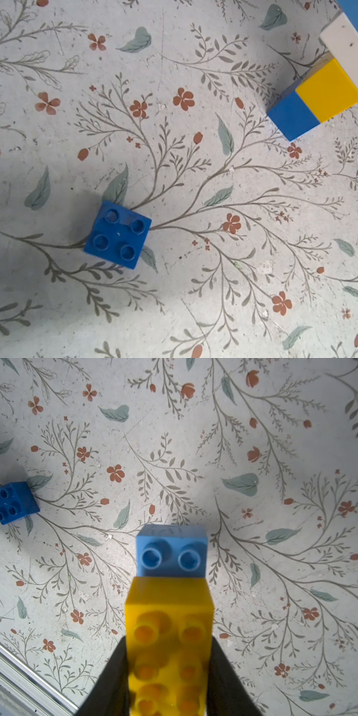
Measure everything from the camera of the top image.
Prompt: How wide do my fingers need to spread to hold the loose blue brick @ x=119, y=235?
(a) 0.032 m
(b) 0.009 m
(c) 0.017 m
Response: (a)

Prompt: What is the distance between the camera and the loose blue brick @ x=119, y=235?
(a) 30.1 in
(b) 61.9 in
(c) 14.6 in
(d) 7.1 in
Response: (d)

